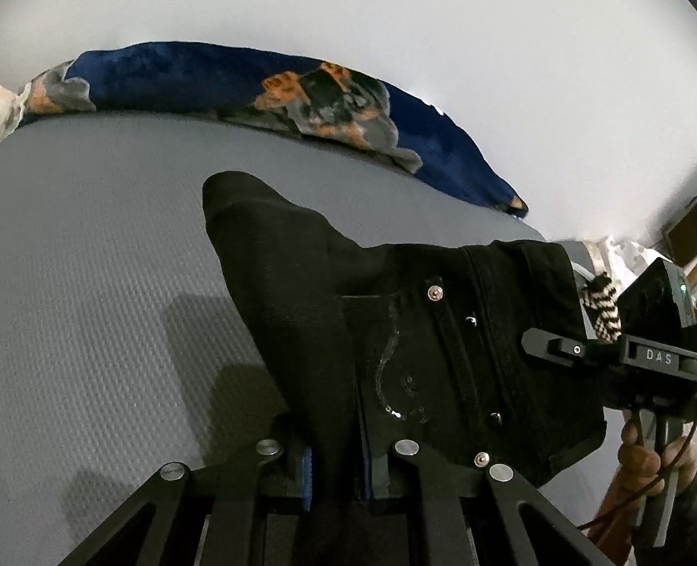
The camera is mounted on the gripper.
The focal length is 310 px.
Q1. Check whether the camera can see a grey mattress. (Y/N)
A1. Y

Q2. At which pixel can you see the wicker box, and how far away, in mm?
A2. I can't tell, because I don't see any wicker box.

